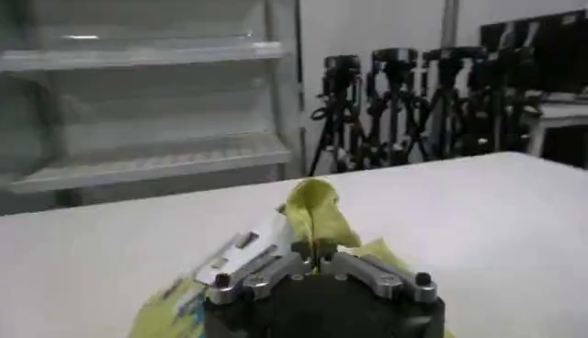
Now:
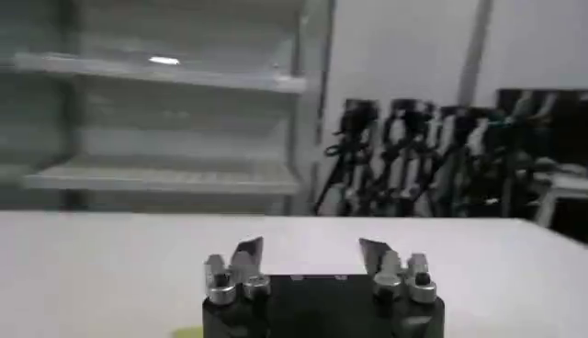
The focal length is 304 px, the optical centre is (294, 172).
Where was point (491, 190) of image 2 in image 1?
[483, 130]
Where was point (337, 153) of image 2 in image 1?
[325, 115]
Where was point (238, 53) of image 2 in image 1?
[207, 25]
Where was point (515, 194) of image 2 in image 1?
[505, 131]
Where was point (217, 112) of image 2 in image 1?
[196, 90]
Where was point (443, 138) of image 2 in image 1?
[429, 84]
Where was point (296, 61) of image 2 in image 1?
[268, 23]
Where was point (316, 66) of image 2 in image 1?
[289, 26]
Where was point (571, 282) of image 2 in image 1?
[561, 204]
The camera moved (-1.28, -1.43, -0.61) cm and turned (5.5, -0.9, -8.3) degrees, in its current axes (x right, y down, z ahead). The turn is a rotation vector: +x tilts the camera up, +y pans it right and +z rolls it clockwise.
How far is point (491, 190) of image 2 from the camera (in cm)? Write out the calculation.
Same point in image 1: (483, 130)
Lens distortion: small
Without the rotation = (483, 130) rotated by (-5.5, 0.9, 8.3) degrees = (491, 187)
Shift in y = 187 − 190 = -3 px, too small to triangulate
Depth ≈ 138.9 cm
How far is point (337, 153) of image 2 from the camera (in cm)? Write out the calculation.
Same point in image 1: (325, 115)
Lens distortion: small
Without the rotation = (325, 115) rotated by (-5.5, 0.9, 8.3) degrees = (335, 150)
Shift in y = 150 − 153 = -3 px, too small to triangulate
Depth ≈ 137.5 cm
